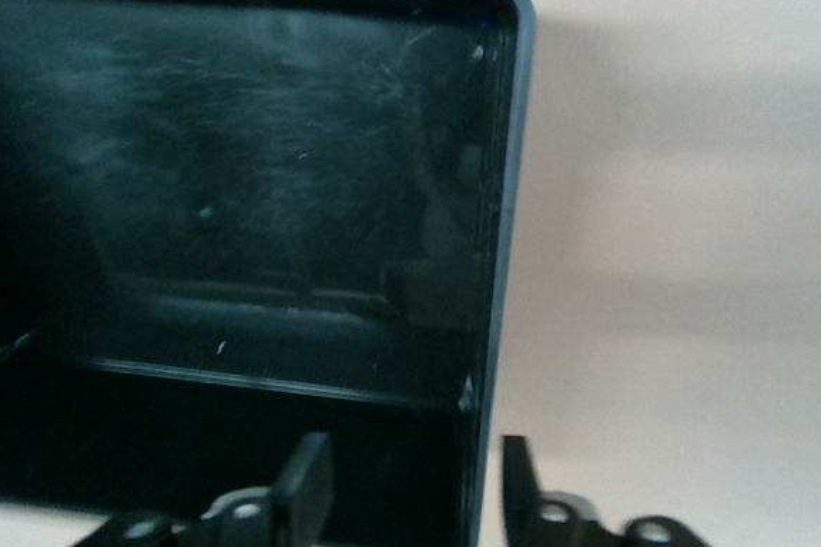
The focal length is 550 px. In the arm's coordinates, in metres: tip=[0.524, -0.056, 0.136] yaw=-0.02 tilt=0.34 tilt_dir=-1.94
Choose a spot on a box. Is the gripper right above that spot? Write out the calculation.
Box: pixel (257, 155)
Where the gripper would land: (464, 263)
Offset right in the image: about -0.105 m
Offset up in the image: about 0.057 m
Image right, in the arm's axes = (cos(yaw), sin(yaw)) = (cos(-0.02), sin(-0.02)) = (1.000, -0.020)
Image up, in the arm's axes = (-sin(yaw), cos(yaw)) = (0.020, 1.000)
Move = offset right * image right + offset up * image up = -0.105 * (1.000, -0.020) + 0.057 * (0.020, 1.000) = (-0.104, 0.059) m
Goal = tip + move = (0.524, -0.056) + (-0.104, 0.059) = (0.420, 0.003) m
Length of the move = sqrt((-0.104)^2 + 0.059^2) = 0.120 m
Lined up (within 0.02 m)? 0.120 >= 0.02, so no
